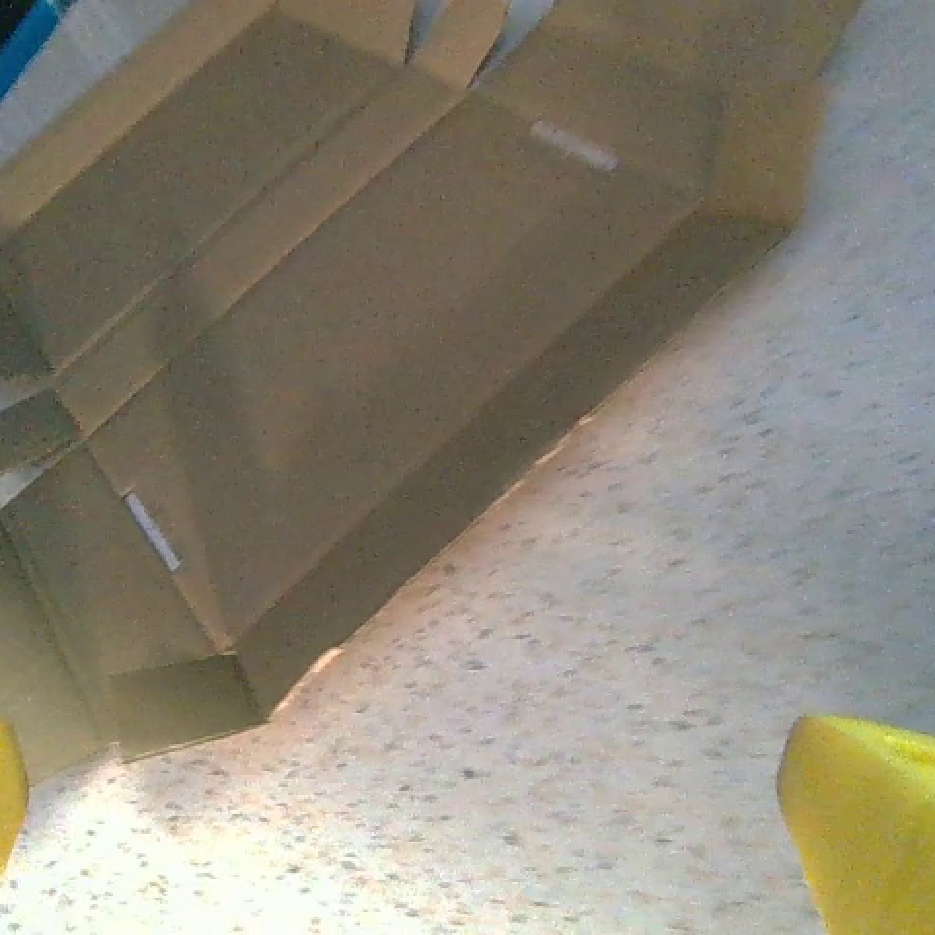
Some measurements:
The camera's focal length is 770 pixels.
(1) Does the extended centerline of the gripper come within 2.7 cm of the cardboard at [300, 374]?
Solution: no
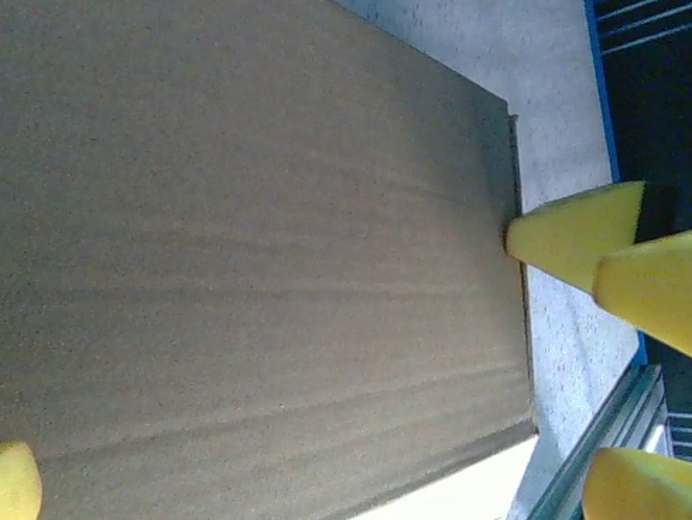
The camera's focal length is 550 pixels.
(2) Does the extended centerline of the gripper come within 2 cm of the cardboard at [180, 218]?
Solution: no
